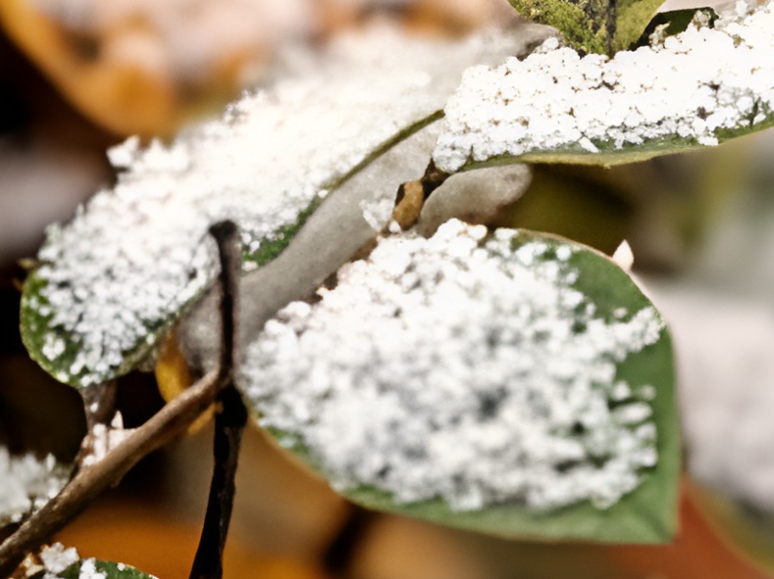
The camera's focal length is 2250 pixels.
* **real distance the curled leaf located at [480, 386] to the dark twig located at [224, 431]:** 0.021 m
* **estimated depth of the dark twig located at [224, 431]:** 0.154 m
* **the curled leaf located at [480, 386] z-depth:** 0.143 m
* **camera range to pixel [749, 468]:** 0.165 m
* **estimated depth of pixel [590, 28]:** 0.155 m
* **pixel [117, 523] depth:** 0.157 m
